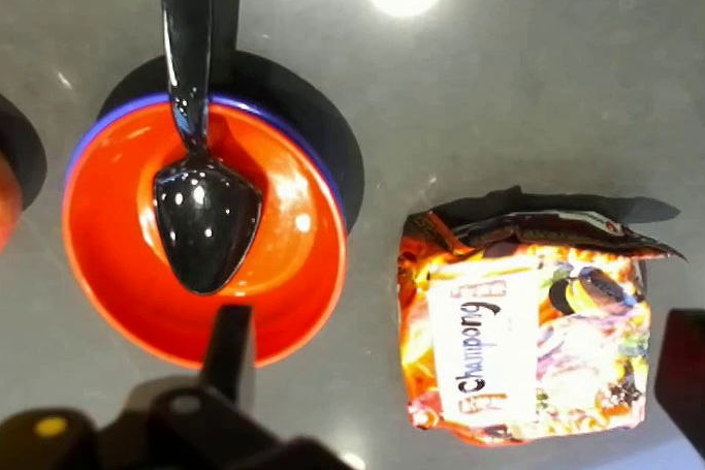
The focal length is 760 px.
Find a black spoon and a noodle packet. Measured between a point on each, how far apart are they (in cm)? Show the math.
Black spoon: pixel (209, 201), depth ≈ 36.7 cm
Noodle packet: pixel (524, 313), depth ≈ 38.4 cm
Gap across the image ≈ 16.7 cm
Depth gap = 38.4 − 36.7 = 1.7 cm
Total distance = √(gap across the image² + depth gap²) = √(16.7² + 1.7²) = 16.8 cm
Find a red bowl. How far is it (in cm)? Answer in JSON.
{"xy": [286, 282], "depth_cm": 40.4}
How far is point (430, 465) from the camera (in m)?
0.523
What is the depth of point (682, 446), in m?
0.493
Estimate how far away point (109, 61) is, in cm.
37.1
